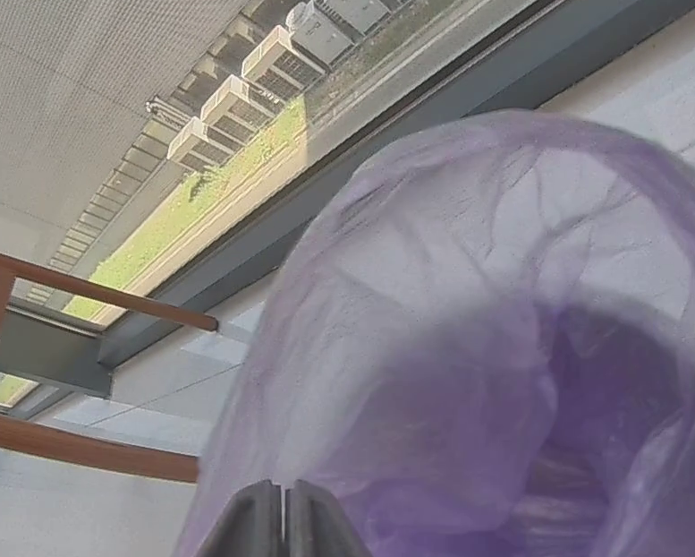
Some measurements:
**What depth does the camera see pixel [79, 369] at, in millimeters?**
Approximately 1079 mm

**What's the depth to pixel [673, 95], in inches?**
Approximately 15.3 in

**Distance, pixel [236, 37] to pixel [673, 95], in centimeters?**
Approximately 48.1 cm

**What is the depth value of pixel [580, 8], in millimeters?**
Approximately 428 mm

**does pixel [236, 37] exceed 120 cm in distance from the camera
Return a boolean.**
False

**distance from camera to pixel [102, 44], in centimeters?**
Approximately 49.2 cm

